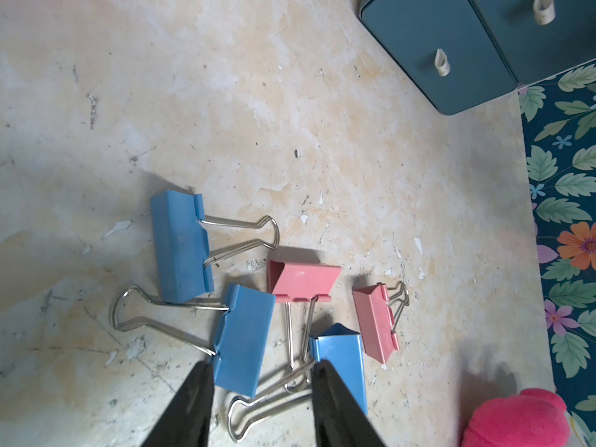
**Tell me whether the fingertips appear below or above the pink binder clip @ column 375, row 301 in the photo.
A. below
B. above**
A

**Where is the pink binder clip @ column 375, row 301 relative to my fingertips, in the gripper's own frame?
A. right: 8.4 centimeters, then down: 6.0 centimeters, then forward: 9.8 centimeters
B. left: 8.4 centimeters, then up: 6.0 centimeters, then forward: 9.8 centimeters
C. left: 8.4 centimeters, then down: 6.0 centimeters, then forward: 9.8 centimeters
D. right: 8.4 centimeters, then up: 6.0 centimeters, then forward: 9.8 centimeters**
A

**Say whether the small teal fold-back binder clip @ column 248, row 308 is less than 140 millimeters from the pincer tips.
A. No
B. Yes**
B

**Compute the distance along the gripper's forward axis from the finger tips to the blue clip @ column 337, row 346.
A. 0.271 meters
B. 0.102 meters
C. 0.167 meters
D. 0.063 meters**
D

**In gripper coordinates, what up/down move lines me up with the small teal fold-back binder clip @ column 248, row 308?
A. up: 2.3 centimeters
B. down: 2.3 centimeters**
B

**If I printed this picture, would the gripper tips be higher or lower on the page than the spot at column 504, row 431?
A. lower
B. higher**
B

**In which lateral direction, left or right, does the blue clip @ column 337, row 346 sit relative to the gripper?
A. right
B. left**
A

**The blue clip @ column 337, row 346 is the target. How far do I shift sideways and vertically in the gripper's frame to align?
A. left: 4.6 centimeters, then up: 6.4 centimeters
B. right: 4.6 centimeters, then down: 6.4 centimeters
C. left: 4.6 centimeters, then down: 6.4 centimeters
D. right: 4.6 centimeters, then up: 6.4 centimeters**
B

